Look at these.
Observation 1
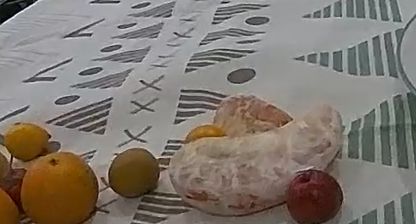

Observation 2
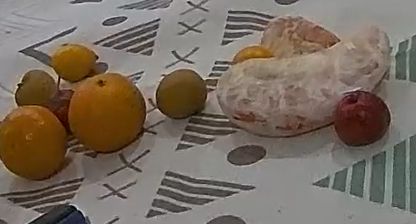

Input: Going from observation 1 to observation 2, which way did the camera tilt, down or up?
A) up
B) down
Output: B)
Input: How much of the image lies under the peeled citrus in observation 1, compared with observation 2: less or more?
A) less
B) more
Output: A)
